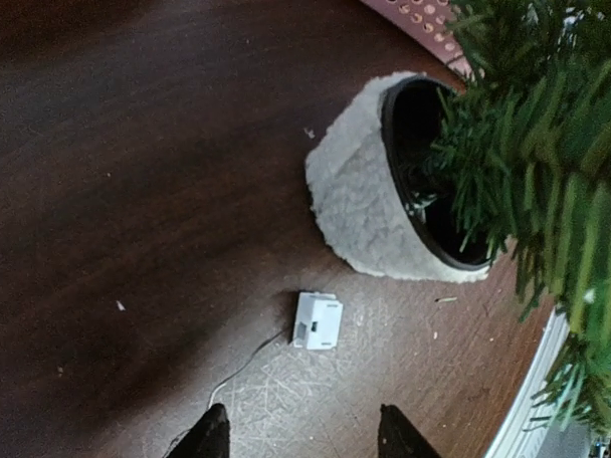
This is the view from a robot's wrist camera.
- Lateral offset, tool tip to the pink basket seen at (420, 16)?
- Right by 9.9 cm
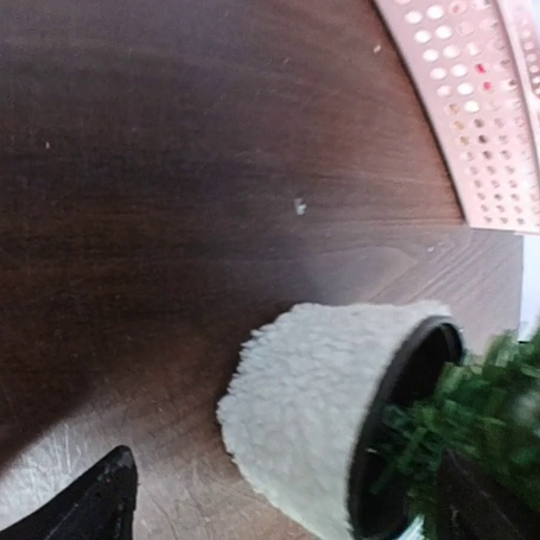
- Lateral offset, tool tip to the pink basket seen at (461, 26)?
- Right by 10.6 cm
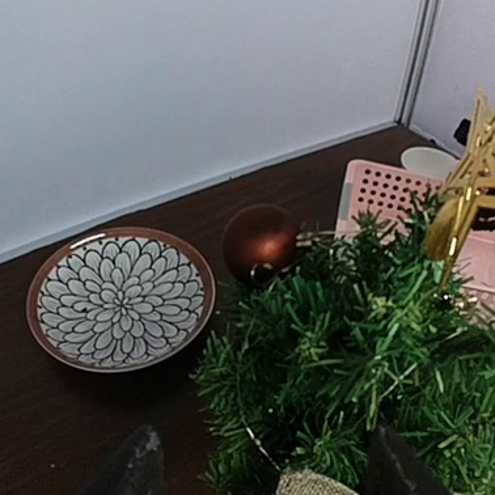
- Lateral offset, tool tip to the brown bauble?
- Left by 0.4 cm
